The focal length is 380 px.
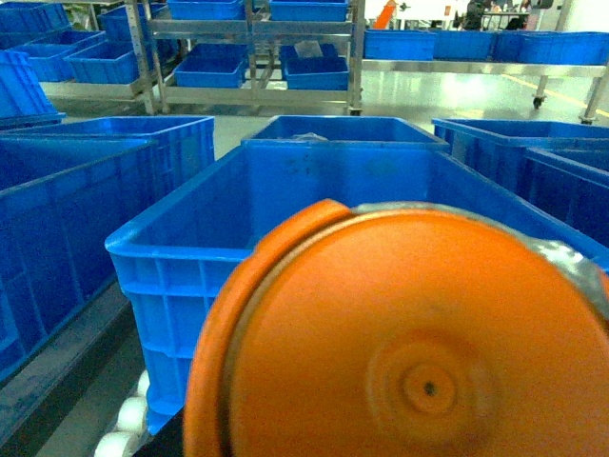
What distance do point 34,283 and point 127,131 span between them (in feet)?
2.619

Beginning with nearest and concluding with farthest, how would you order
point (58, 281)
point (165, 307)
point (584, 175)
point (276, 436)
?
point (276, 436) → point (165, 307) → point (58, 281) → point (584, 175)

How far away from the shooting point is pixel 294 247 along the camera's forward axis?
0.277 ft

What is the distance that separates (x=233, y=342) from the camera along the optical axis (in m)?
0.075

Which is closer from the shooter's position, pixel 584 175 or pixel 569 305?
pixel 569 305

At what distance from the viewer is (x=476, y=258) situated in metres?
0.077

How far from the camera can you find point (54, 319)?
1.321ft

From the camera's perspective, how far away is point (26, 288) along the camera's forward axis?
0.365 metres

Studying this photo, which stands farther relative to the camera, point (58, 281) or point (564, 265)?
point (58, 281)

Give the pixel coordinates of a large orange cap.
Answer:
[409, 344]

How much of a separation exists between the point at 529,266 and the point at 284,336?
0.167 feet

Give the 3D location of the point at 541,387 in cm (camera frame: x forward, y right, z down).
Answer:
(7.1, 4.3, 2.8)

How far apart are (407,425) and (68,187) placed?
46.5cm

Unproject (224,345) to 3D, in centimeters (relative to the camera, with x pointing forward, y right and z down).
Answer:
(7.5, -1.7, 2.1)

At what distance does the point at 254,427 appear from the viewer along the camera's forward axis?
7.0 centimetres

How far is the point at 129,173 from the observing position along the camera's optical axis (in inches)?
22.21

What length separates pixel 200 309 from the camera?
9.58 inches

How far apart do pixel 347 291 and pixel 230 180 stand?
0.461 m
